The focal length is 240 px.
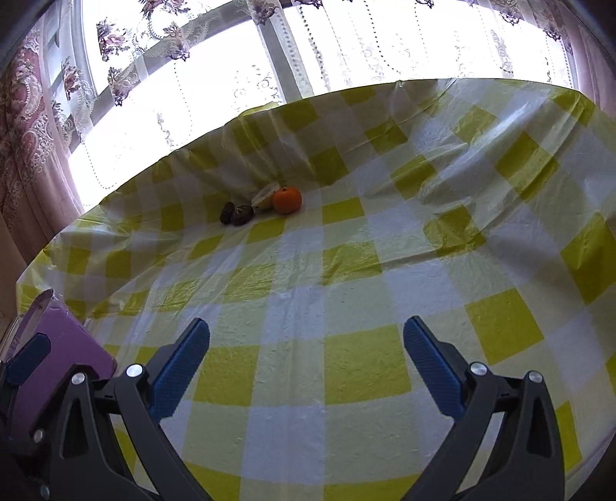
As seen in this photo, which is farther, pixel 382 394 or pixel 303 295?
pixel 303 295

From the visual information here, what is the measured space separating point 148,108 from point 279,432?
2.132 ft

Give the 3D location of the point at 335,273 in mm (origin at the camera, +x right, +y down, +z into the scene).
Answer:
(28, 18, 230)

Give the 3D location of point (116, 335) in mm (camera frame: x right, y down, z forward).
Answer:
(-284, 121, 251)

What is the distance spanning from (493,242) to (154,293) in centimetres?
43.8

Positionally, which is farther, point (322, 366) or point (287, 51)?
point (287, 51)

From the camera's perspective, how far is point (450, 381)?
2.41 inches

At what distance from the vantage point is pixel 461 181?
214 mm

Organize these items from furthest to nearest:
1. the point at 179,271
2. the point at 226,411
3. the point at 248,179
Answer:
the point at 248,179, the point at 179,271, the point at 226,411

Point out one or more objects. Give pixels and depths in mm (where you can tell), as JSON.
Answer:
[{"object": "lace curtain", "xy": [162, 96]}, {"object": "yellow-and-white checked plastic tablecloth", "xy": [347, 270], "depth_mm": 228}, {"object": "round orange fruit", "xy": [287, 199], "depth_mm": 351}]

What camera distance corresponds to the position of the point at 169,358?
7.2 centimetres

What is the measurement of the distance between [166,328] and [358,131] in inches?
16.08

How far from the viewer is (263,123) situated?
0.37 meters

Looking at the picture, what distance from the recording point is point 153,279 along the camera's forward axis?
1.119 feet

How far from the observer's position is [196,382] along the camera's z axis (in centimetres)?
16.9

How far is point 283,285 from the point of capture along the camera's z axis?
0.24 metres

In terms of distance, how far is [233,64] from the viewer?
41.8 centimetres

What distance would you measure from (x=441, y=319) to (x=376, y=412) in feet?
0.27
